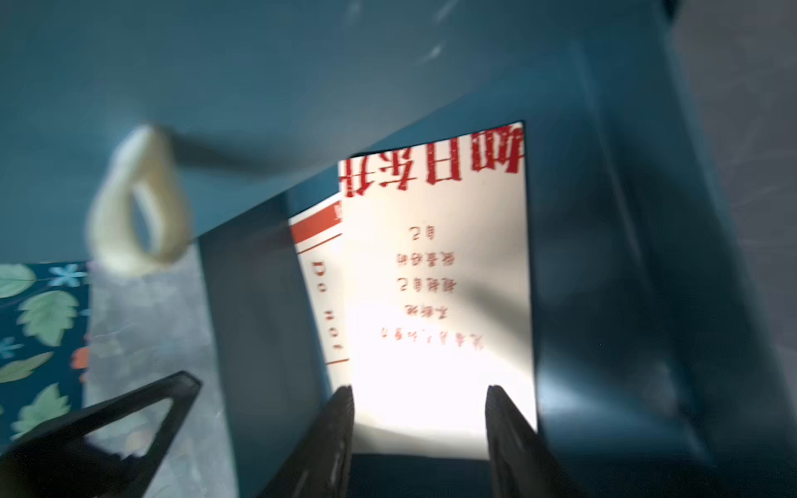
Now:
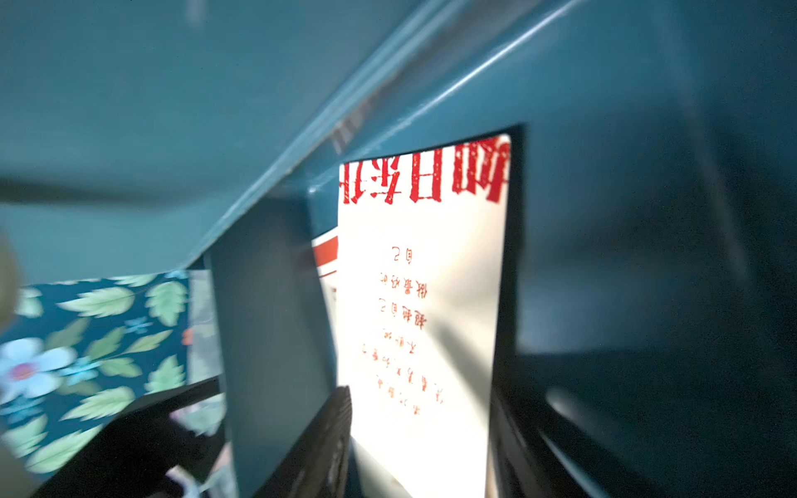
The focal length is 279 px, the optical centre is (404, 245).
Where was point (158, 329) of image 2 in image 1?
[33, 351]
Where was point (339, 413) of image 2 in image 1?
on the gripper
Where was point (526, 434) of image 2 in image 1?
moved
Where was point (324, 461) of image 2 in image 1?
on the gripper
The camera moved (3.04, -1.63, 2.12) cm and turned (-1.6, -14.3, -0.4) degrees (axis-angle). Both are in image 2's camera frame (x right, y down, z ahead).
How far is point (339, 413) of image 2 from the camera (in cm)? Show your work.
Match in image 1: it moves with the camera, so can't triangulate
Estimated depth ≈ 8.5 cm
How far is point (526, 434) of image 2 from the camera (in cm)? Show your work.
Match in image 1: it moved, so can't triangulate
Estimated depth ≈ 7.8 cm
